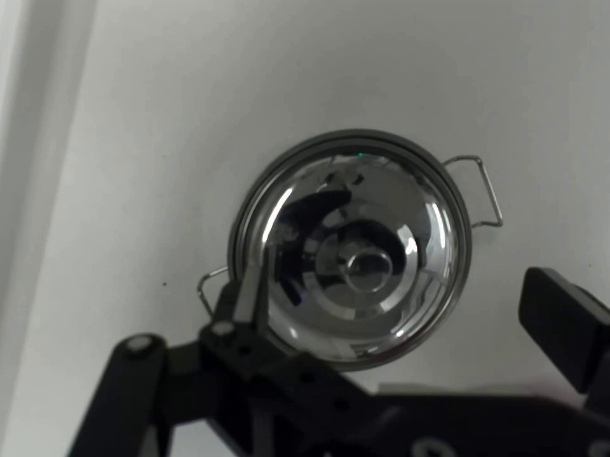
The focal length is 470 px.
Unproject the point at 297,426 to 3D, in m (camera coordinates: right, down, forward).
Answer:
(-0.002, 0.038, 0.090)

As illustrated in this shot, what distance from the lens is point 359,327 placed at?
19.4 centimetres

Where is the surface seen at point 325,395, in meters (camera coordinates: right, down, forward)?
(0.004, 0.031, 0.086)

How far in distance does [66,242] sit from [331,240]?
0.119 meters

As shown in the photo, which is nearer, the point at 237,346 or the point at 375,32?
the point at 237,346

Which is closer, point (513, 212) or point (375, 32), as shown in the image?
point (375, 32)

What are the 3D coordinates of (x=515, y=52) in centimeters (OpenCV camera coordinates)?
(10.1, -8.4, 22.4)

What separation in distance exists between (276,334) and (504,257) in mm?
129

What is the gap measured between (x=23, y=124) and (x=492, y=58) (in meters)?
0.210

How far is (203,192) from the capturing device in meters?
0.214

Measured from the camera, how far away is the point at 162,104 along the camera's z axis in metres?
0.205

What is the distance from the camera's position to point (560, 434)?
8.6 centimetres

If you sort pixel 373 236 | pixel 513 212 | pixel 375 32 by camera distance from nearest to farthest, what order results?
1. pixel 373 236
2. pixel 375 32
3. pixel 513 212

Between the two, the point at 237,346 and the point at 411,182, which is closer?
the point at 237,346

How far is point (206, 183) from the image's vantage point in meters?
0.213

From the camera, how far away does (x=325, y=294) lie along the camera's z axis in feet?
0.635

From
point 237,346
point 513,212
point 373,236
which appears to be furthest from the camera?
point 513,212

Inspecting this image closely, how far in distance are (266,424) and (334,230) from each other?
106 millimetres

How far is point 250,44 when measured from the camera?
0.206 m

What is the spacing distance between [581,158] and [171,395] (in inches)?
9.03

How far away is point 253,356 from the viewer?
10.5cm

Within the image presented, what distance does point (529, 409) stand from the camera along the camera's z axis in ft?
0.304

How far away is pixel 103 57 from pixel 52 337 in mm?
128
